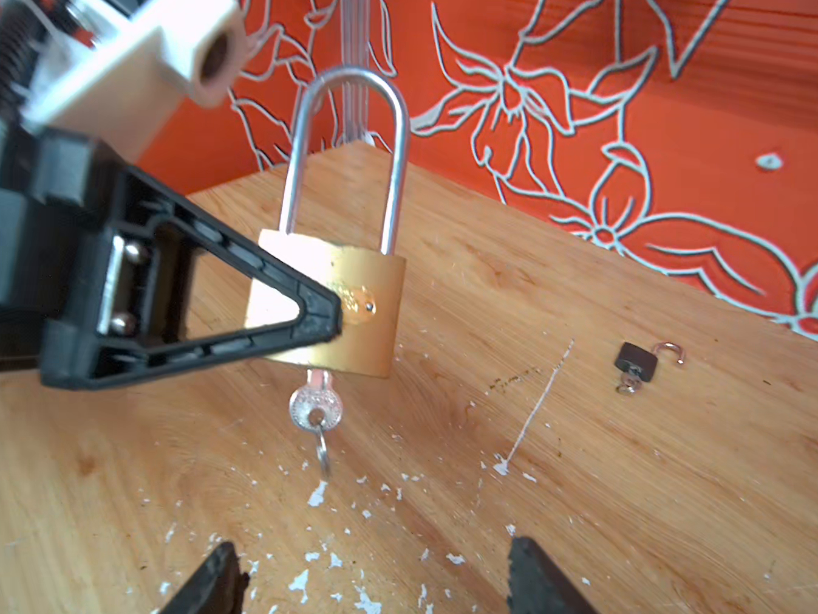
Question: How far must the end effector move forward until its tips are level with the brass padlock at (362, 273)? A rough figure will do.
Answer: 3in.

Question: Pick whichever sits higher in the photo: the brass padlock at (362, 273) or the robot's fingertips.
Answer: The brass padlock at (362, 273).

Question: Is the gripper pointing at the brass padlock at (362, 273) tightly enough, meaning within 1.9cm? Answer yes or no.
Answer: No.

